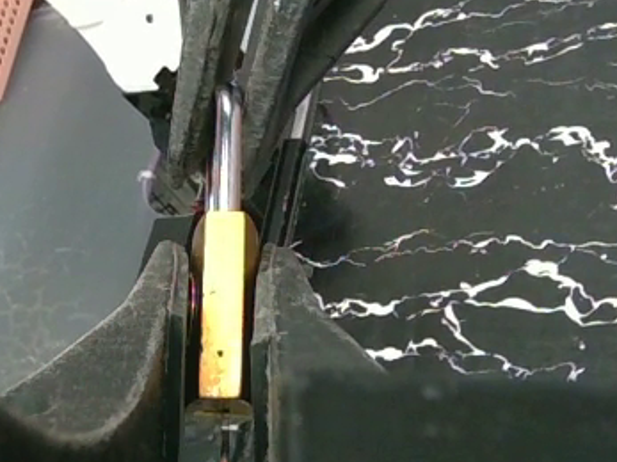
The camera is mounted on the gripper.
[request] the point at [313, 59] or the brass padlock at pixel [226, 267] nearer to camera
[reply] The brass padlock at pixel [226, 267]
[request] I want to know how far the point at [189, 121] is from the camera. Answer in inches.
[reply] Approx. 6 in
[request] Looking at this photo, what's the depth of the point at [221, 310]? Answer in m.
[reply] Approx. 0.13 m
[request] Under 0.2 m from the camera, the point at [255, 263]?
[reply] Yes
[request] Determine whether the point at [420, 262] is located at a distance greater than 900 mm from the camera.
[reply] No
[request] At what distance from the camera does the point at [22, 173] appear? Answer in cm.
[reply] Approx. 78 cm
